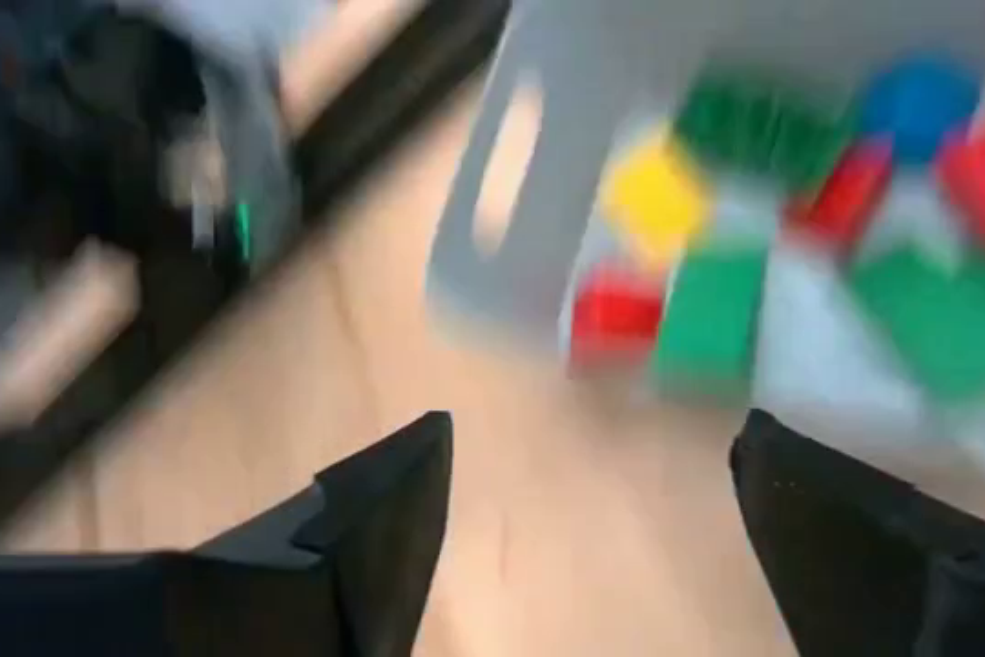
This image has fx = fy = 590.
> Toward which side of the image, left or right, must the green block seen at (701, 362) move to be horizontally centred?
left
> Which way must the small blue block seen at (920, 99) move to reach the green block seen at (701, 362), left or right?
left
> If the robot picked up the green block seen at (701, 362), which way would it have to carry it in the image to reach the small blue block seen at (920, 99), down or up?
up
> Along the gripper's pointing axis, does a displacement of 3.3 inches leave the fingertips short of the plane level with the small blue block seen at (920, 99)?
Yes.
